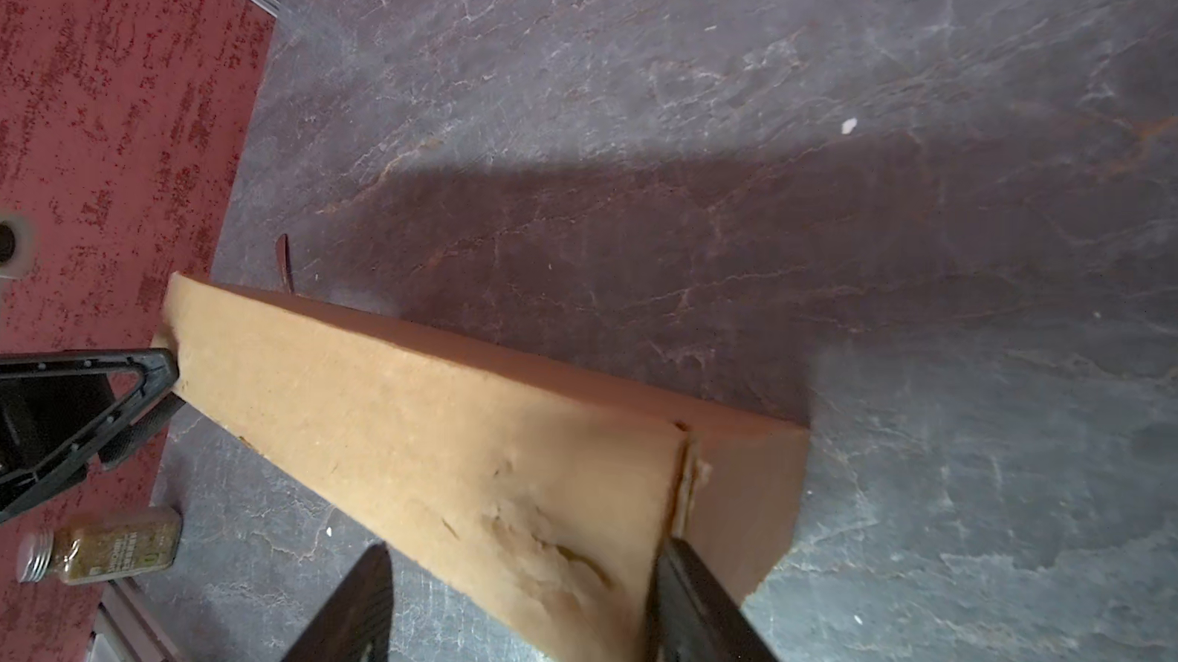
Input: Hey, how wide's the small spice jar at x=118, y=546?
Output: Roughly 0.056 m.
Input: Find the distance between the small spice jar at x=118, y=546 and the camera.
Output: The depth is 0.477 m.
